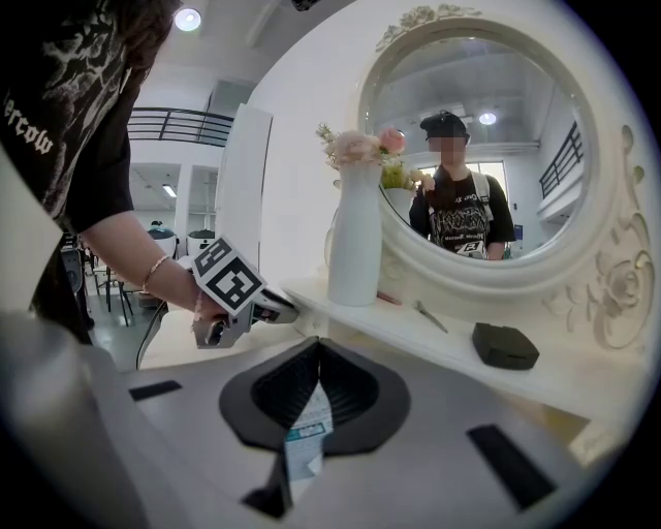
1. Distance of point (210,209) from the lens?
2666 mm
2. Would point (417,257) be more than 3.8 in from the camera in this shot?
Yes
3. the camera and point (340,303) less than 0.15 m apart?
No
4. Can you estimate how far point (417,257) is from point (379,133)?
206 mm
